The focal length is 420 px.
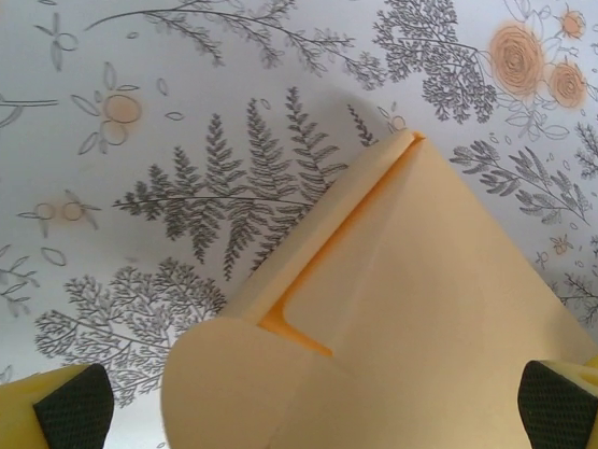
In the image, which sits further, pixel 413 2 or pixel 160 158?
pixel 413 2

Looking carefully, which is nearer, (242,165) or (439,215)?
(439,215)

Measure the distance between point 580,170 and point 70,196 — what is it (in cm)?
27.5

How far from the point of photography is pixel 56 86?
15.6 cm

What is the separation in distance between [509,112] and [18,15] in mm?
234

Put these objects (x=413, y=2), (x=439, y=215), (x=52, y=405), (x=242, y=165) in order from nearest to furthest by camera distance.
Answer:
(x=52, y=405), (x=439, y=215), (x=242, y=165), (x=413, y=2)

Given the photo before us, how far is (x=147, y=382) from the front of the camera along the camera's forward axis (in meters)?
0.163

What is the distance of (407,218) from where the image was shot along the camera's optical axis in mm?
147

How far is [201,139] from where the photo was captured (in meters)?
0.173

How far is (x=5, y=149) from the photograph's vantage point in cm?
14.9

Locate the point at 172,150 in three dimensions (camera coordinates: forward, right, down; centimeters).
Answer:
(16.9, -5.1, -3.0)

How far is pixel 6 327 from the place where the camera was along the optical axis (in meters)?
0.148

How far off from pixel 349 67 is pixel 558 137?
0.141 m

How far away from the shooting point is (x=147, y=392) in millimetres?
163

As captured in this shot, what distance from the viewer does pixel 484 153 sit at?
225 millimetres

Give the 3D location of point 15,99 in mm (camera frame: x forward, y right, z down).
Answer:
(151, -102, -45)

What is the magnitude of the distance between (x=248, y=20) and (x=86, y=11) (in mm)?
63
